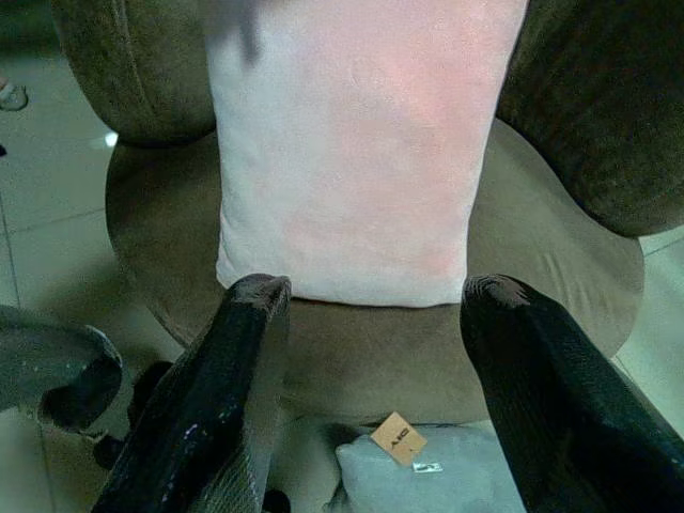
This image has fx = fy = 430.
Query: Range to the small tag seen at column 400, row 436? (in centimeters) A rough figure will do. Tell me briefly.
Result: Around 45 cm.
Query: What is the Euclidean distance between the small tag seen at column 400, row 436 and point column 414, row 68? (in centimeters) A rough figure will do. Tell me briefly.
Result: Estimated: 35 cm.
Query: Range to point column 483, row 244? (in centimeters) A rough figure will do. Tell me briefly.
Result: Estimated at 52 cm.
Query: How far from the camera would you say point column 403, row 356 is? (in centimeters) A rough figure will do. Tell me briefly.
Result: Roughly 46 cm from the viewpoint.
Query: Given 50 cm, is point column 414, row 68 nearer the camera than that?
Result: Yes.
